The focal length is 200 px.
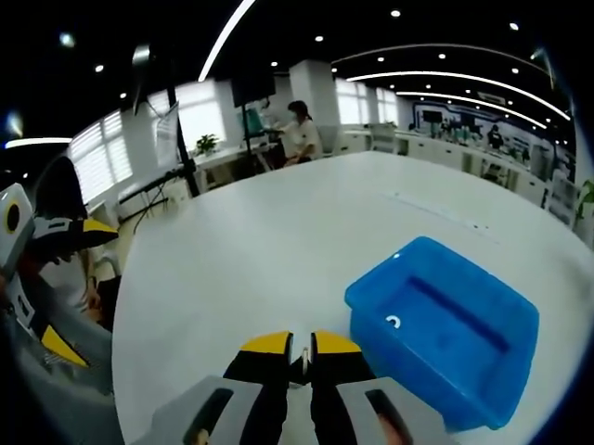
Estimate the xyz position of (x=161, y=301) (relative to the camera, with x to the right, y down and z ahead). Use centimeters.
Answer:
(-18.6, 8.5, 20.9)

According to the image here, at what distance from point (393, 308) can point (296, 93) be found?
14.889 ft

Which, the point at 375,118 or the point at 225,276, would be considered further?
the point at 375,118

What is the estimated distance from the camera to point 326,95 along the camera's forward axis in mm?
3343

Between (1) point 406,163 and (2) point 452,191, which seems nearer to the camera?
(2) point 452,191

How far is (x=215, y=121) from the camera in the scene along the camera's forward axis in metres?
3.313

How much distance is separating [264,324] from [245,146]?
235.5 cm

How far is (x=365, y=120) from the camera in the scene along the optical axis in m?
4.740

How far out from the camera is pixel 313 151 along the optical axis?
1.952 meters

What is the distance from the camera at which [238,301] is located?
207mm

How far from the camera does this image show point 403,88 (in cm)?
409.0

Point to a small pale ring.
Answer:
[394,321]

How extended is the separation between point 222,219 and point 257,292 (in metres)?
0.241

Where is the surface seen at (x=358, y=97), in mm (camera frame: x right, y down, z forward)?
(1690, -4038, 4369)

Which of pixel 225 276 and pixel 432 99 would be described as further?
pixel 432 99

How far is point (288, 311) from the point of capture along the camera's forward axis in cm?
19.0

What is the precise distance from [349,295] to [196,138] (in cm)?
432.2

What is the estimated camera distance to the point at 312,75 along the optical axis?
2.944 m
